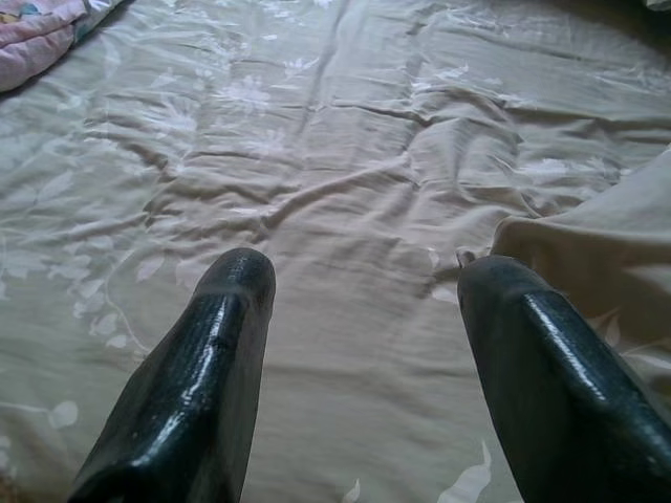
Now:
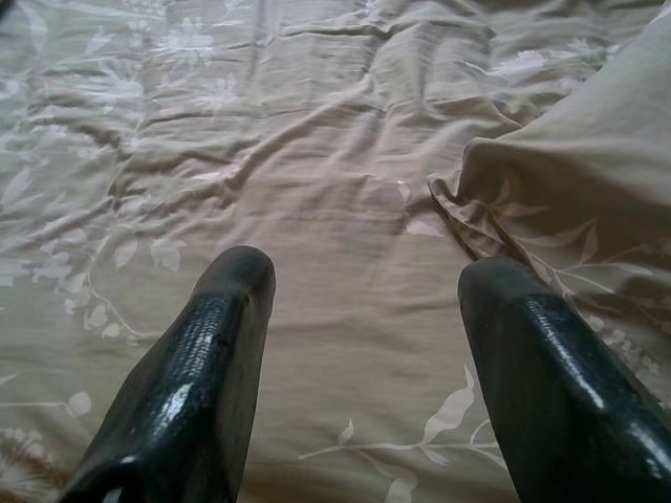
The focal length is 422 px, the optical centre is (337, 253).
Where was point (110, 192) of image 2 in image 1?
[146, 208]
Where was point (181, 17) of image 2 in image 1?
[244, 74]
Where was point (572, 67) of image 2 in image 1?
[591, 179]
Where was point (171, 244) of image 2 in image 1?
[197, 267]
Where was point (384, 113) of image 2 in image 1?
[418, 187]
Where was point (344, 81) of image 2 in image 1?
[385, 153]
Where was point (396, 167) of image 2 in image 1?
[427, 235]
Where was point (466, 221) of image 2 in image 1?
hidden
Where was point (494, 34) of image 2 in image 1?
[521, 140]
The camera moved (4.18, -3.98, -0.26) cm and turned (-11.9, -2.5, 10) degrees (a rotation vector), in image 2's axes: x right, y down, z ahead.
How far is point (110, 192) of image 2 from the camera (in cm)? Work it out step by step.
In image 1: (146, 208)
Lens distortion: small
Without the rotation = (146, 208) rotated by (11.9, 2.5, -10) degrees = (149, 152)
Parallax in y = 152 - 192 = -40 px
Pixels from centre = 152 - 253 = -101 px
Depth = (focal length * move down - pixels from centre * move ahead) / parallax = (422 * (-3.98) - (-101) * (-0.26)) / (-40) = (-1679.56 - 26.26) / (-40) = -1705.82 / (-40) = 42.6 cm
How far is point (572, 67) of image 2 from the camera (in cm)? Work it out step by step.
In image 1: (591, 179)
Lens distortion: small
Without the rotation = (591, 179) rotated by (11.9, 2.5, -10) degrees = (610, 30)
Parallax in x = 610 - 572 = 38 px
Pixels from centre = 610 - 337 = 273 px
Depth = (focal length * move right - pixels from centre * move ahead) / parallax = (422 * 4.18 - 273 * (-0.26)) / 38 = (1763.96 - (-70.98)) / 38 = 1834.94 / 38 = 48.3 cm
